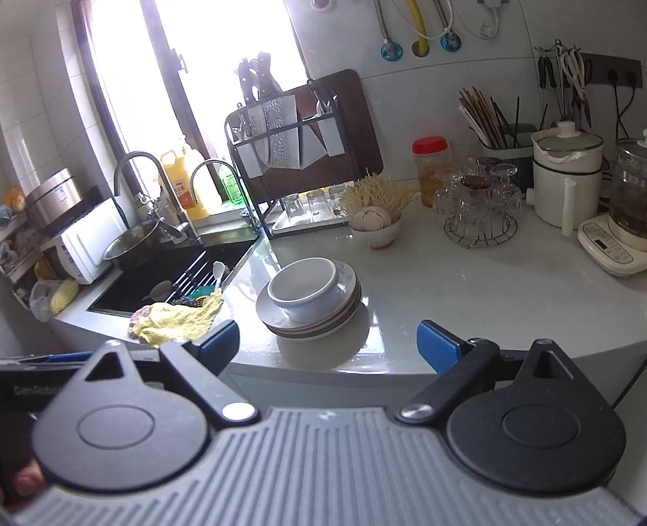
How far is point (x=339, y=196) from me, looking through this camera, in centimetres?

About 80.9 cm.

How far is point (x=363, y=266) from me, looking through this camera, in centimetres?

About 62.4 cm.

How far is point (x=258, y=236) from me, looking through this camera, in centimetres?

About 92.5 cm.

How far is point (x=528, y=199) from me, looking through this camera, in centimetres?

About 57.6 cm.

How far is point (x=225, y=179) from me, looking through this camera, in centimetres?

About 103.6 cm.

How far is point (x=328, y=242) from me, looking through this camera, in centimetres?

About 75.6 cm.

